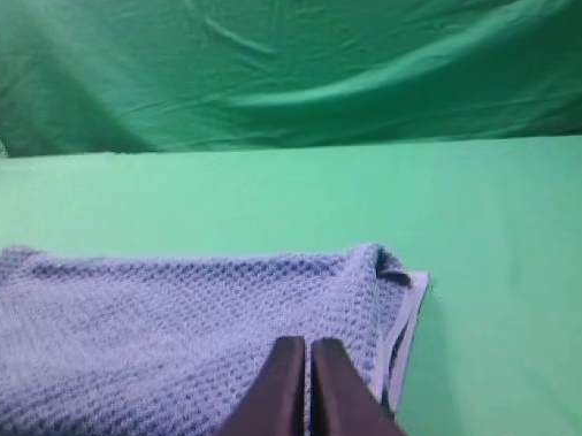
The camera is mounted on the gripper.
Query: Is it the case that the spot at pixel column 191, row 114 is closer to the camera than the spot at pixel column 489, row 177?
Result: nope
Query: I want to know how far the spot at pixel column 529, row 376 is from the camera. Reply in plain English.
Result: 39.0 centimeters, roughly.
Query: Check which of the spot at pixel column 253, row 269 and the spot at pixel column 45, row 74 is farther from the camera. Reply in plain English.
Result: The spot at pixel column 45, row 74, I'd say.
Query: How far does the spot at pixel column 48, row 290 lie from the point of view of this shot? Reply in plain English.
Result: About 53.6 centimeters from the camera.
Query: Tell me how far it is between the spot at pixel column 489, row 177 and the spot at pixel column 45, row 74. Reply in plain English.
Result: I'd say 61.8 centimeters.
